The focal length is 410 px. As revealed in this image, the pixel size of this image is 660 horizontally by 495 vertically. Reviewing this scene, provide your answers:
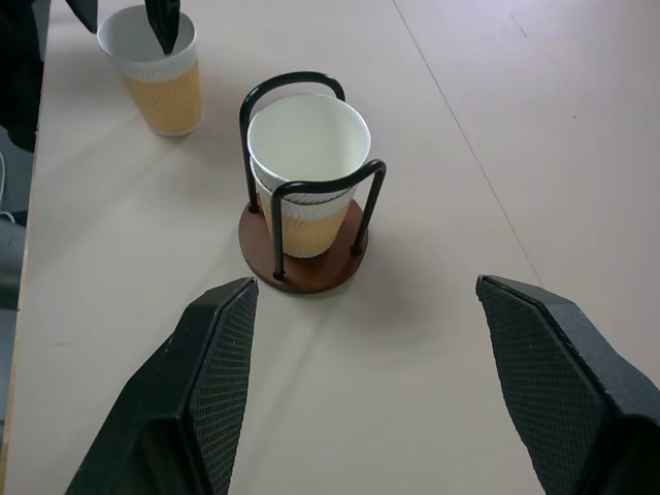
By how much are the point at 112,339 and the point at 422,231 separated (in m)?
0.256

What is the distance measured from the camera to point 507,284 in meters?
0.093

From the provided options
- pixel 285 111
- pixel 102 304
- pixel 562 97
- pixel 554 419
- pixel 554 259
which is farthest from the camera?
pixel 562 97

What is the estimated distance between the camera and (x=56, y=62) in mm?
413

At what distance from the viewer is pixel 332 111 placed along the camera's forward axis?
10.07 inches

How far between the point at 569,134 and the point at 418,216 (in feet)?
0.697

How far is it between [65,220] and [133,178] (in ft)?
0.208

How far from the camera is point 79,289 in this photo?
302 mm

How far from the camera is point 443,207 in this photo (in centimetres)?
36.8

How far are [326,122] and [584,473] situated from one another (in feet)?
0.758

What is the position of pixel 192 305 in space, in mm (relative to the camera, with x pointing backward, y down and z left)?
(-80, 12, 26)

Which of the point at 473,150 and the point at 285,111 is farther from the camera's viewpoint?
the point at 473,150

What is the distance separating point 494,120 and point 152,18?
336 millimetres

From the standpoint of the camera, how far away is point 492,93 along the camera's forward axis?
0.448m

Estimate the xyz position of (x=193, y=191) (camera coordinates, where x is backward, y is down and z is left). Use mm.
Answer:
(-354, -49, 115)

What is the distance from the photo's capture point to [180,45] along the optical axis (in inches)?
13.20

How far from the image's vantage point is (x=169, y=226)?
0.335 meters

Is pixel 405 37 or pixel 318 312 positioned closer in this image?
pixel 318 312

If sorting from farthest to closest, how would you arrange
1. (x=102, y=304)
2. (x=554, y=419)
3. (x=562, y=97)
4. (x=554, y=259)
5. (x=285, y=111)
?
(x=562, y=97)
(x=554, y=259)
(x=102, y=304)
(x=285, y=111)
(x=554, y=419)

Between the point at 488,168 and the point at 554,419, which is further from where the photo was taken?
the point at 488,168

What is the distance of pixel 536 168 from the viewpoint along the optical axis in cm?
40.2

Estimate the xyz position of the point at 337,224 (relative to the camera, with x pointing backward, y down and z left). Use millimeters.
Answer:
(-283, -16, -9)

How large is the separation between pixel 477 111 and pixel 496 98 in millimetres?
34
